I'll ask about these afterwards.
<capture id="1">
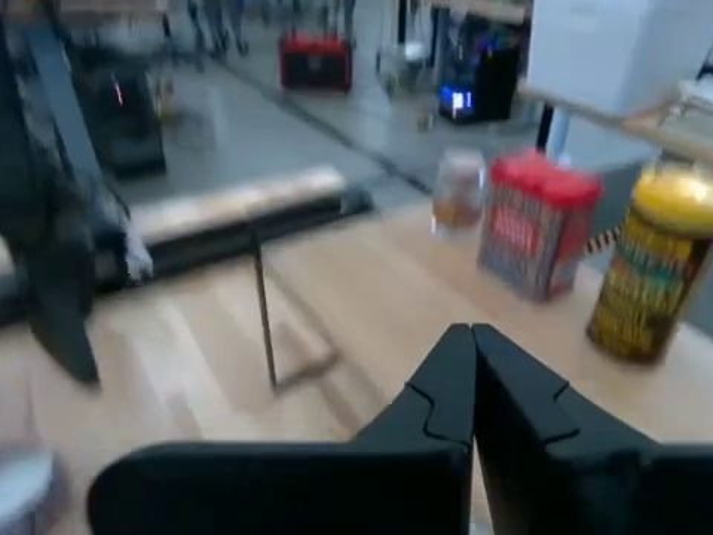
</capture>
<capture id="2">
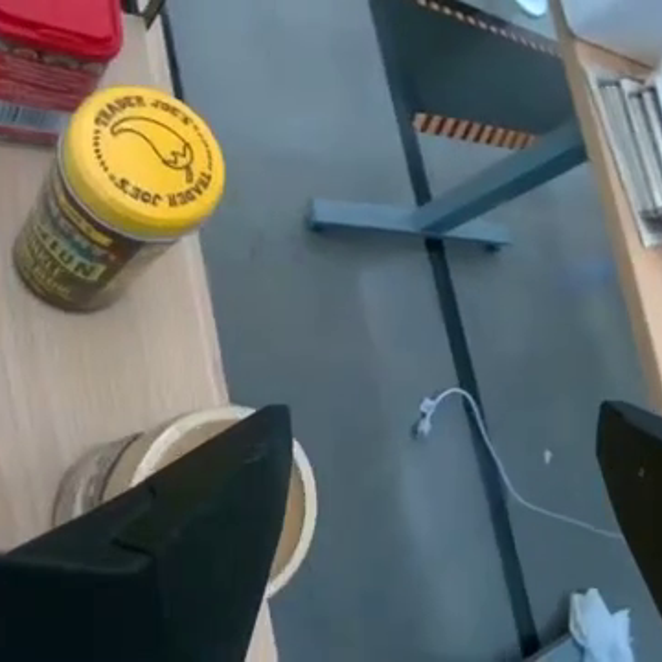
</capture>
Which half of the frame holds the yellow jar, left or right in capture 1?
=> Right
